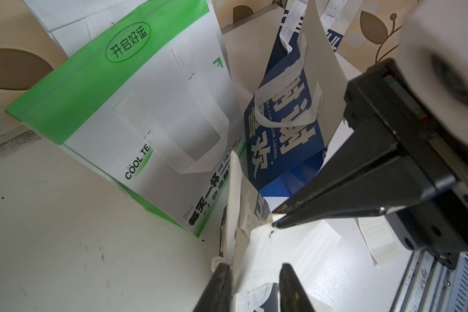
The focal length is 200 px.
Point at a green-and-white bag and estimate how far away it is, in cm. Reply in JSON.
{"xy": [136, 106], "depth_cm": 18.5}
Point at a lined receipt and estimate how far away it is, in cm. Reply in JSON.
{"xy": [385, 250], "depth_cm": 40.9}
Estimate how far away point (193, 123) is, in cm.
25.5
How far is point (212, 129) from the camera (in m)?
0.28
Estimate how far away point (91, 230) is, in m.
0.32
